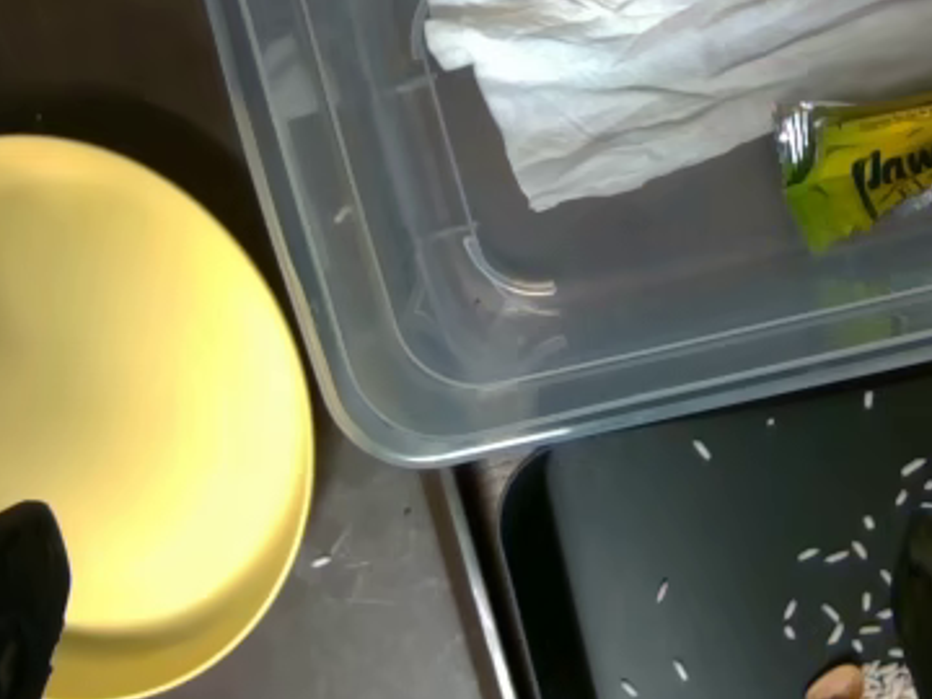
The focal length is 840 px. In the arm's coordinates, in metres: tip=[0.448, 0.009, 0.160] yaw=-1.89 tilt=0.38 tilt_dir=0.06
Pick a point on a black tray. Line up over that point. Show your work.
Black tray: at (627, 513)
Where the gripper would land: (520, 434)
Gap right in the image: about 0.024 m
Gap up in the image: about -0.051 m
Image right, in the arm's axes = (cos(yaw), sin(yaw)) = (cos(-1.89), sin(-1.89)) = (-0.314, -0.949)
Image up, in the arm's axes = (-sin(yaw), cos(yaw)) = (0.949, -0.314)
Move = gap right * image right + gap up * image up = 0.024 * (-0.314, -0.949) + (-0.051) * (0.949, -0.314) = (-0.056, -0.007) m
New position = tip + move = (0.448, 0.009) + (-0.056, -0.007) = (0.392, 0.002) m
Distance to move = sqrt((-0.056)^2 + (-0.007)^2) = 0.056 m
Lined up to begin with (within 0.02 m)? 0.056 >= 0.02, so no
